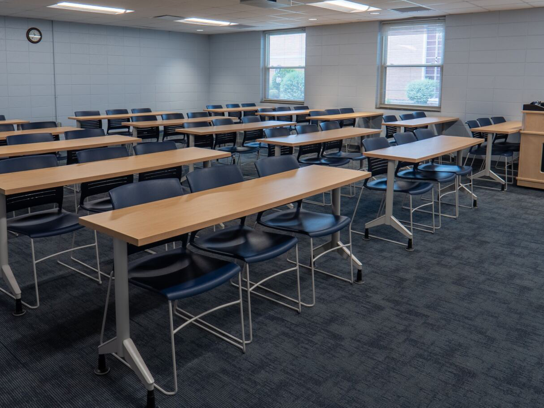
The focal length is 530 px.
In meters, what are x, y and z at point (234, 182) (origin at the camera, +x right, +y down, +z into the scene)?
(-0.27, -0.15, 3.75)

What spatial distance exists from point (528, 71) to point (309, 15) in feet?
12.3

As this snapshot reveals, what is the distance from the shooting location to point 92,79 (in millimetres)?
11172

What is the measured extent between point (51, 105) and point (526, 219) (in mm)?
8926

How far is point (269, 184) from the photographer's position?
355 cm

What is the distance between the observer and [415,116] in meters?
9.52

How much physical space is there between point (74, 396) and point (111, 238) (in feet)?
8.80

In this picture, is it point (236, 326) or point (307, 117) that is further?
point (307, 117)

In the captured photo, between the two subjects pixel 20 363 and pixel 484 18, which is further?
pixel 484 18

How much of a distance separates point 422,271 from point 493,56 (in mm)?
6342

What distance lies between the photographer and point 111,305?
3.46m

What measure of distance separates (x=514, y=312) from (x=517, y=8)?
22.3ft

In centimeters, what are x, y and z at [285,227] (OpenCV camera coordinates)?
(9, 16, 353)

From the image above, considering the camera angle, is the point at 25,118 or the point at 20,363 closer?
the point at 20,363

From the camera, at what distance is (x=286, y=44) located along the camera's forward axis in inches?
488

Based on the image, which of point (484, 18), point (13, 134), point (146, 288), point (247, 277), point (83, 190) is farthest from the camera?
point (484, 18)

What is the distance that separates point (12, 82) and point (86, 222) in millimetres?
8670

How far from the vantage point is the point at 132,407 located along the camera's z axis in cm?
240

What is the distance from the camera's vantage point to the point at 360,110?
11.1 m

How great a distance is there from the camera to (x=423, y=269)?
4223 mm

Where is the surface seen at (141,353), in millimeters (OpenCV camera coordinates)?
(-717, 818, 2852)

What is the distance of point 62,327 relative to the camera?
3.12 meters

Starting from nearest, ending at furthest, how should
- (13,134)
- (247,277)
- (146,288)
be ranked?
(146,288) < (247,277) < (13,134)
